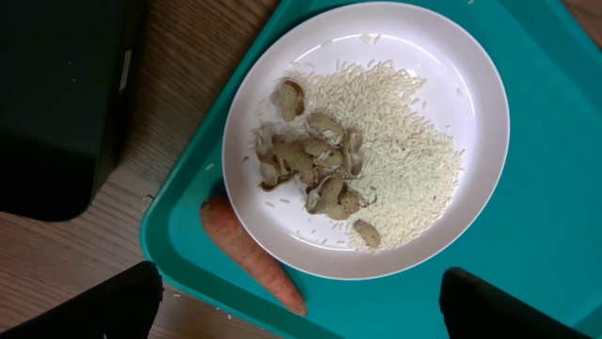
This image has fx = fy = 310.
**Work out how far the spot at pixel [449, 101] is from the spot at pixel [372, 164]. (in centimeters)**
6.8 cm

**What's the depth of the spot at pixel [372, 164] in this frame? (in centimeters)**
19.9 cm

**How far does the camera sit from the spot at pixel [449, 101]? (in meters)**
0.203 m

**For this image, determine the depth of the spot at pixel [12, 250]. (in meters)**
0.224 m

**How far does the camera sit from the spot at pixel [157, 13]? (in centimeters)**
17.7 cm

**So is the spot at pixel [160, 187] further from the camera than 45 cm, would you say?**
No

